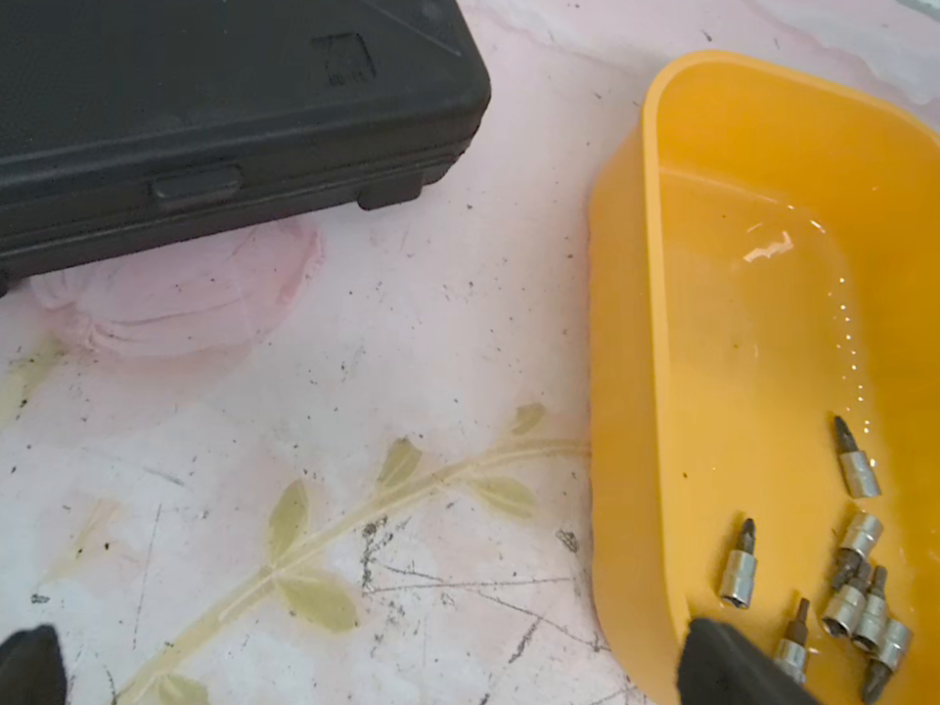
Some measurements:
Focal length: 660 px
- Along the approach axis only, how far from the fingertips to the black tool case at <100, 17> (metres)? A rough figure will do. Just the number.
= 0.16
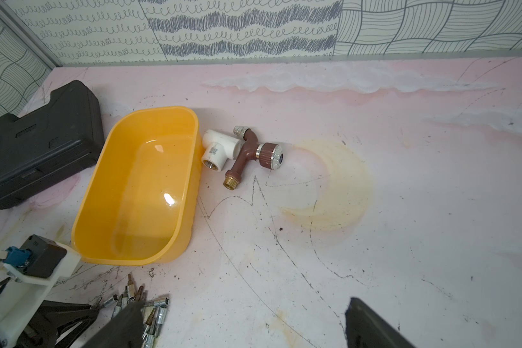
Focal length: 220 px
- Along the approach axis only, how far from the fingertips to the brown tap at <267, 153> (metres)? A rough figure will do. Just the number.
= 0.26
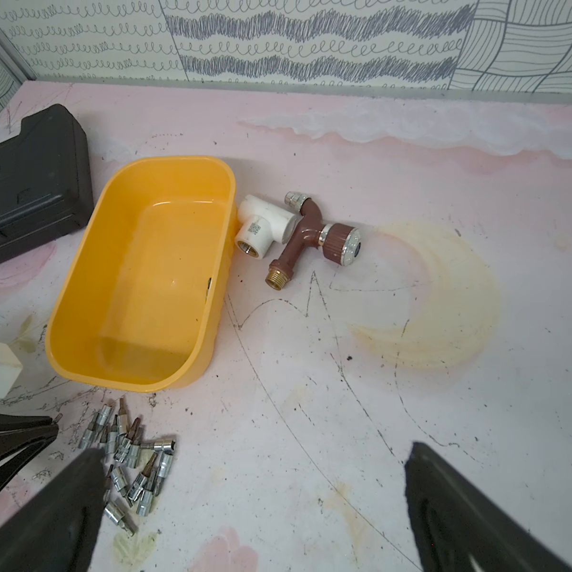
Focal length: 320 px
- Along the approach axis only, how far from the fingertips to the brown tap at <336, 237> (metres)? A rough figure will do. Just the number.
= 0.25
